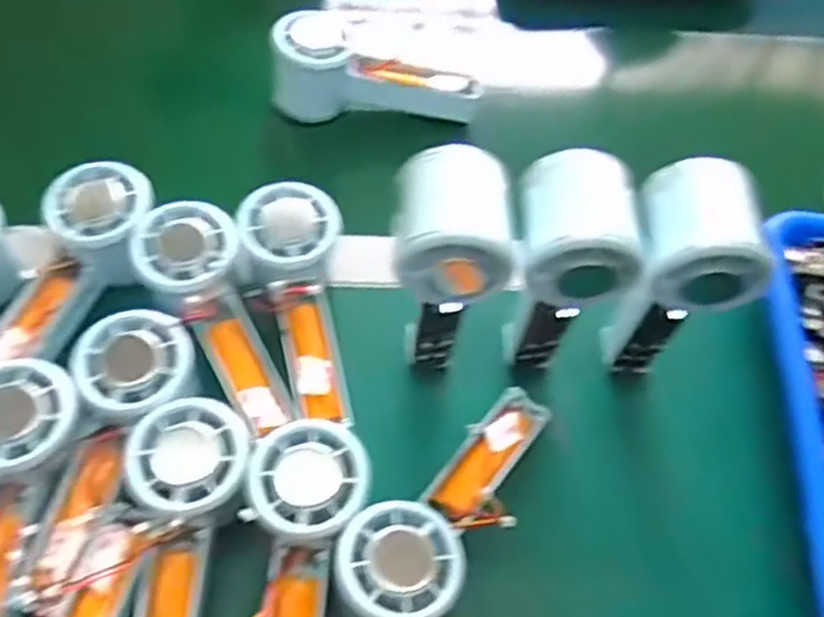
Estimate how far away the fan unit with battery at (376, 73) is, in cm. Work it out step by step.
Edges: (272, 89), (481, 88)
True span ~ 15.4 cm
Span in pixels = sqrt((481 - 272)**2 + (89 - 88)**2) = 209 px
Focal length ~ 770 px
Distance = focal length * true span / span in pixels = 770 * 15.4 / 209 = 56.7 cm
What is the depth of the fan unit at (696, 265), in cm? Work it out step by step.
Edges: (705, 157), (643, 373)
True span ~ 12.5 cm
Span in pixels = sqrt((705 - 643)**2 + (373 - 157)**2) = 225 px
Distance = focal length * true span / span in pixels = 770 * 12.5 / 225 = 42.8 cm
